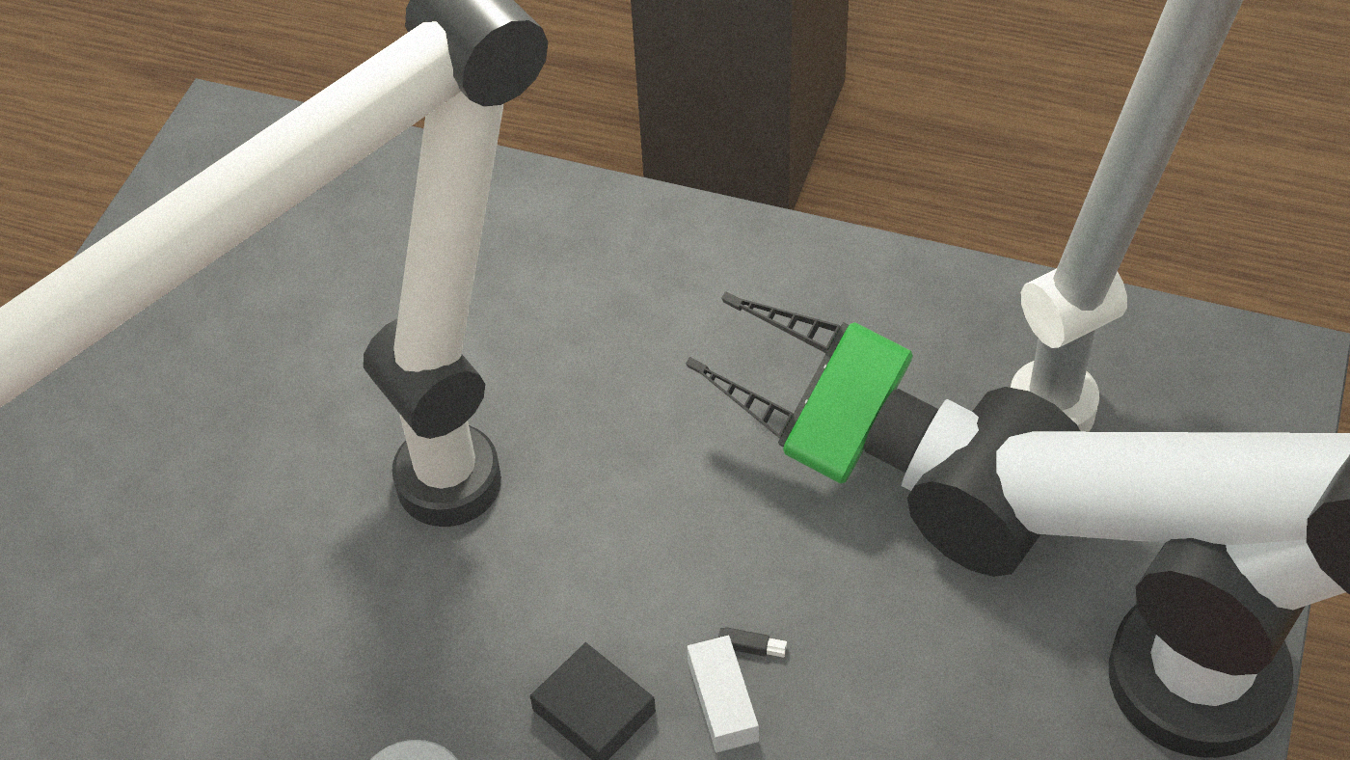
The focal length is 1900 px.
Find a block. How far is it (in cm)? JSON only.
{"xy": [722, 693], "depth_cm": 152.0}
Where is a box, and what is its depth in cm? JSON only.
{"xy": [593, 703], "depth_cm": 152.0}
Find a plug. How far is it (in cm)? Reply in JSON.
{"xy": [754, 642], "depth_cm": 156.5}
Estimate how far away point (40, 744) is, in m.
1.547
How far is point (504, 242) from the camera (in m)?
1.858
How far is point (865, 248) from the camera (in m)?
1.836
